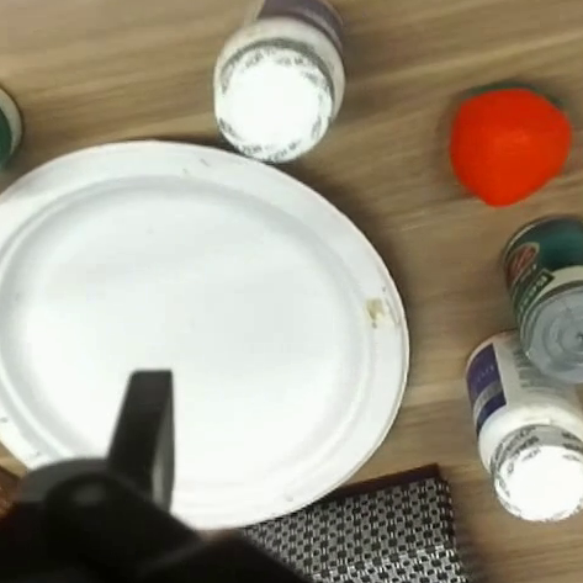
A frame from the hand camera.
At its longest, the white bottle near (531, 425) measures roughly 8.8 centimetres.
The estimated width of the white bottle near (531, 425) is 4.5 centimetres.
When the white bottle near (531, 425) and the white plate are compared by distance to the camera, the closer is the white bottle.
